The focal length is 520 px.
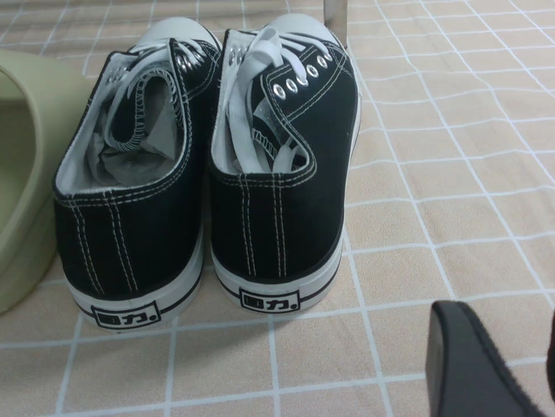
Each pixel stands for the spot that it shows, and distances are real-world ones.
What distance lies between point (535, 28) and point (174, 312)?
1.447ft

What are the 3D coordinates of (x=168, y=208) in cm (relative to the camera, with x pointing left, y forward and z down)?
(5.1, 24.7, 0.0)

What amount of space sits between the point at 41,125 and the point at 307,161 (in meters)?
0.18

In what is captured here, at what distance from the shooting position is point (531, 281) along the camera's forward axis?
0.28m

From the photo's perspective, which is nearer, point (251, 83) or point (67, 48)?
point (251, 83)

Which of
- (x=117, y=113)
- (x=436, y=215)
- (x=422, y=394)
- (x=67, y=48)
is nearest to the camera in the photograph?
(x=422, y=394)

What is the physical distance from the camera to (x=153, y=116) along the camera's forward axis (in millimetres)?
298

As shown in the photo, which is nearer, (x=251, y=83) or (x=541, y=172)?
(x=251, y=83)

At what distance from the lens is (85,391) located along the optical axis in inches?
9.74

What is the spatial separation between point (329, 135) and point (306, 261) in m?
0.06

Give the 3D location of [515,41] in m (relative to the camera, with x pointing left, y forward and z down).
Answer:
(-0.221, 0.485, -0.154)

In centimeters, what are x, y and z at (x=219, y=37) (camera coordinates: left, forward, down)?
(5.6, 51.7, -16.7)

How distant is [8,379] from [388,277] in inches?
7.81

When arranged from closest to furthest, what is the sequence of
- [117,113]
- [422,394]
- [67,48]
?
[422,394] → [117,113] → [67,48]

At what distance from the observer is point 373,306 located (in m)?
0.28

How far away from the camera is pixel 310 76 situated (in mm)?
258

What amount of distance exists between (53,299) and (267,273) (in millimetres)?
122

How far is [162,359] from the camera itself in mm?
258

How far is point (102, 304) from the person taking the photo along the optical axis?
0.26m

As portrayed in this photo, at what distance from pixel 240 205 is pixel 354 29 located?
34.2cm

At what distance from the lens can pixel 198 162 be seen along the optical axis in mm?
268

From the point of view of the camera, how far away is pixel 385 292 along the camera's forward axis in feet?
0.93
